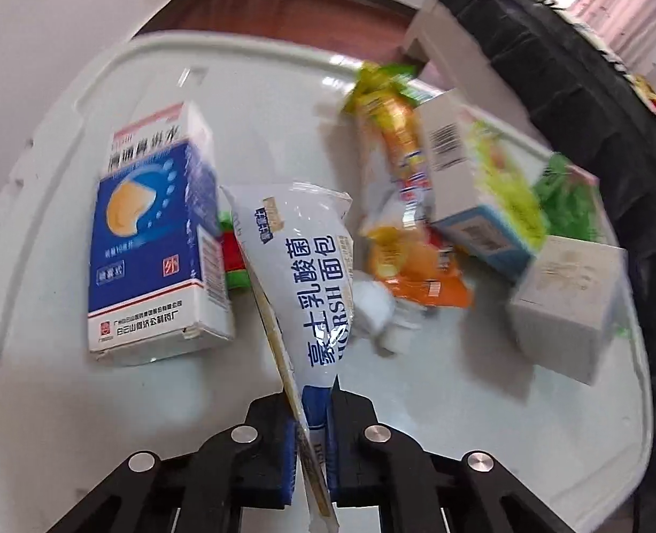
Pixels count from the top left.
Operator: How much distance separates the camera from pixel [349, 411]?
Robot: 86 mm
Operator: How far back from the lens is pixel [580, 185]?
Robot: 228 mm
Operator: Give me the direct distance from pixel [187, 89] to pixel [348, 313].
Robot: 210 mm
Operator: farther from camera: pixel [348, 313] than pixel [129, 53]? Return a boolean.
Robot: False
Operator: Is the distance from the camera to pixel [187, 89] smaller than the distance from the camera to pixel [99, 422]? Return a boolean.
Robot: False
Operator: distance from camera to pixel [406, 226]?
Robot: 158 mm
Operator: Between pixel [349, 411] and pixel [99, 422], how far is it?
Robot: 109 mm
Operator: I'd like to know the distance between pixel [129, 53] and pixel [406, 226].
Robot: 271 mm
